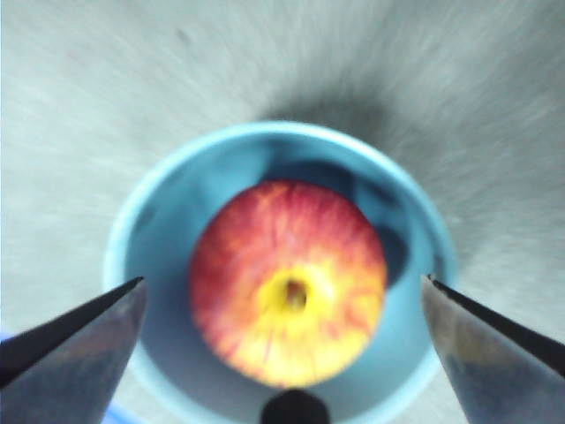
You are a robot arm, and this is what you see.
1. Let me know the depth of the bowl at pixel x=151, y=239.
a. 31.3 cm
b. 15.1 cm
b. 15.1 cm
2. Relative to my fingertips, how far to the side is the bowl at pixel x=151, y=239?
a. 5.2 cm to the left
b. 5.2 cm to the right
a. 5.2 cm to the left
